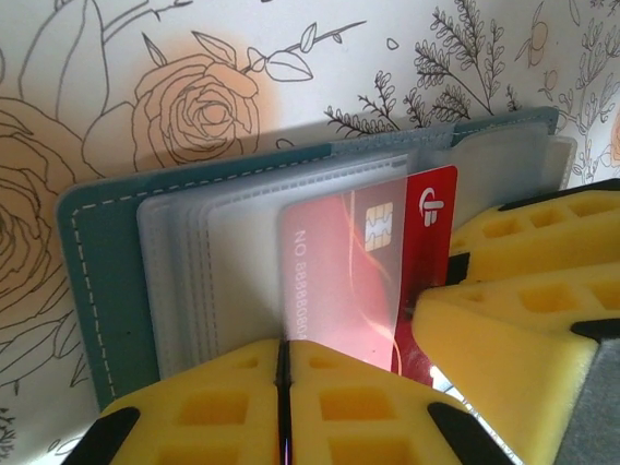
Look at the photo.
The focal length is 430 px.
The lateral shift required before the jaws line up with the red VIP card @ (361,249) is 0.7in to the right.
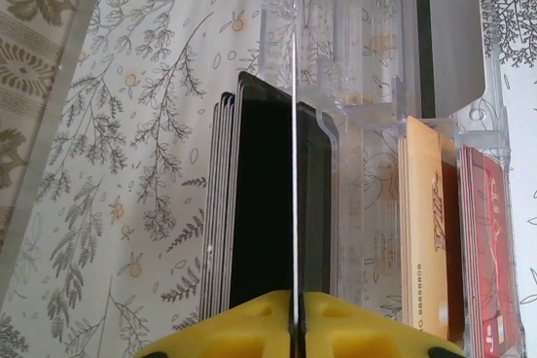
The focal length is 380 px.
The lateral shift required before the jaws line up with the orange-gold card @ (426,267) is 1.9in to the right.
